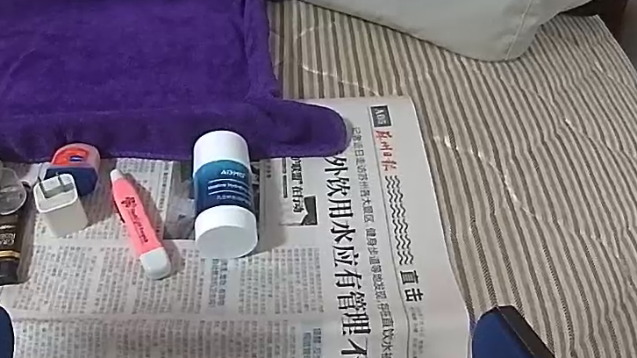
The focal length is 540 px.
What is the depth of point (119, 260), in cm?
31.9
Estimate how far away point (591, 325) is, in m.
0.266
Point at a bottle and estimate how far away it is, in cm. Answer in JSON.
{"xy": [225, 222], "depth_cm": 29.6}
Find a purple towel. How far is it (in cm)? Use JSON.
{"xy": [133, 64], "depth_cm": 44.2}
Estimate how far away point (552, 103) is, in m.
0.406
